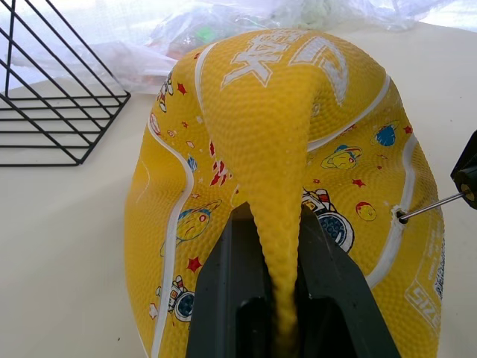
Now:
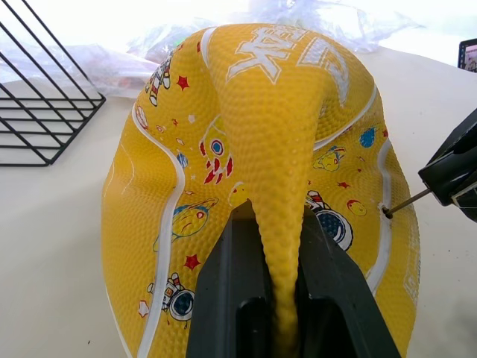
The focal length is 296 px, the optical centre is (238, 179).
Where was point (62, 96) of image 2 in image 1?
[88, 94]
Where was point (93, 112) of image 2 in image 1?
[119, 109]
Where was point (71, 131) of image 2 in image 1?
[98, 130]
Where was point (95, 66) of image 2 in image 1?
[119, 63]
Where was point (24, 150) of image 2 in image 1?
[54, 150]
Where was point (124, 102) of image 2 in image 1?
[148, 97]
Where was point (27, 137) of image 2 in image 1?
[56, 137]
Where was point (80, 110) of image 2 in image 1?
[106, 108]
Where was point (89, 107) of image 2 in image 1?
[115, 103]
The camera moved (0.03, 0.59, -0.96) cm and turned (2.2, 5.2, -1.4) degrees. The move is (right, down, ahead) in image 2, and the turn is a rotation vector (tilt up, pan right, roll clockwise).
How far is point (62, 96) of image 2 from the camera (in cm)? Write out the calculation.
Same point in image 1: (88, 94)
Lens distortion: small
With the camera's turn undone = (88, 94) rotated by (-2.2, -5.2, 1.4) degrees = (57, 98)
Disparity in x = 57 - 62 = -5 px, too small to triangulate
Estimated depth ≈ 38.8 cm
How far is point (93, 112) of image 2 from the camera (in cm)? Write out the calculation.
Same point in image 1: (119, 109)
Lens distortion: small
With the camera's turn undone = (119, 109) rotated by (-2.2, -5.2, 1.4) degrees = (89, 115)
Disparity in x = 89 - 93 = -4 px, too small to triangulate
Estimated depth ≈ 36.1 cm
